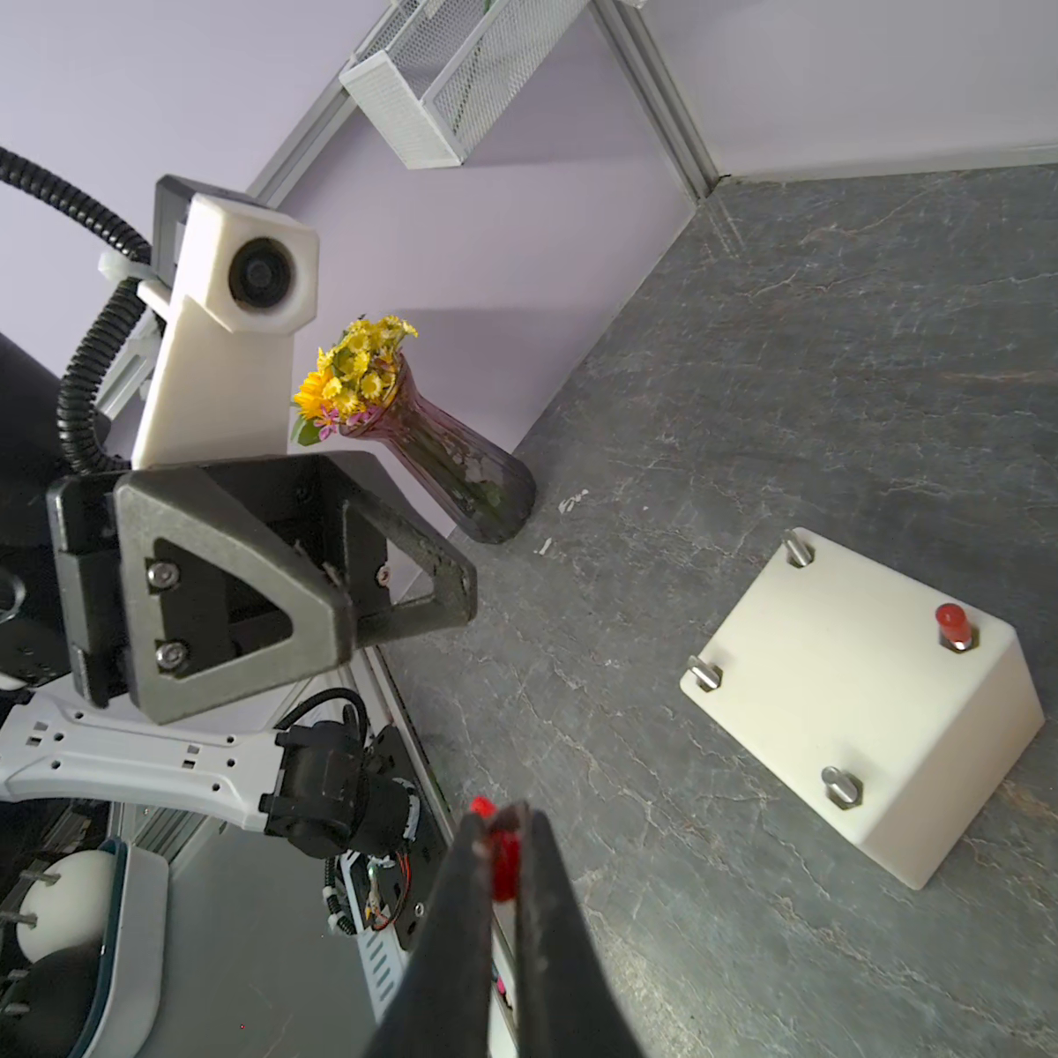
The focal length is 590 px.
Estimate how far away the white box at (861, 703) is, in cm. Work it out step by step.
Real span ≈ 10.7 cm
Endpoints: (794, 791), (945, 595)
Apparent span = √((945 − 794)² + (791 − 595)²) = 247 px
Distance = focal length × real span ÷ apparent span = 590 × 10.7 ÷ 247 = 25.6 cm
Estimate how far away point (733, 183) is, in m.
0.742
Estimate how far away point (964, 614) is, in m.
0.245
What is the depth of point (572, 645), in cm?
54.0
